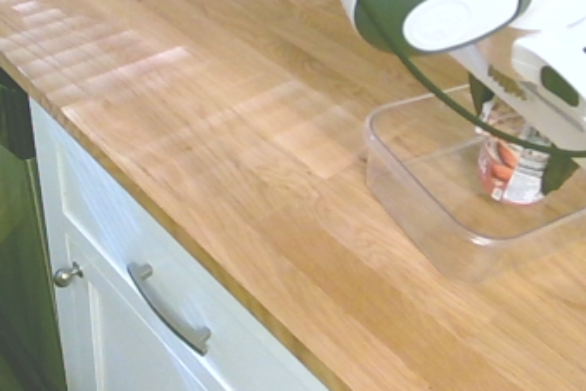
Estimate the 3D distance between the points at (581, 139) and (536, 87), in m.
0.050
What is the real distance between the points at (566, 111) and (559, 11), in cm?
9.3
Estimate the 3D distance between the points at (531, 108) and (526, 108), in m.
0.007
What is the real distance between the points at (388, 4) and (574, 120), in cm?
19.4
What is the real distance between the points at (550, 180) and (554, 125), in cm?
8.7
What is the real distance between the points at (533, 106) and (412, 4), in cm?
19.7
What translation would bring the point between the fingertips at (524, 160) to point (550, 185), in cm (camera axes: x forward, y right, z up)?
-4.5, 0.4, -1.9
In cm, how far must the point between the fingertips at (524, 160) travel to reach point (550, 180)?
5.2
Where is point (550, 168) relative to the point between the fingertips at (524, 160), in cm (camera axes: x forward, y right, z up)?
-6.1, -0.3, -0.2
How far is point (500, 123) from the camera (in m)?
0.636
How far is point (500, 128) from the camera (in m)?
0.642
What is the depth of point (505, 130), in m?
0.649
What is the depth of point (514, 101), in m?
0.548
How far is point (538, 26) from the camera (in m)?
0.443
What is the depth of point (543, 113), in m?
0.517
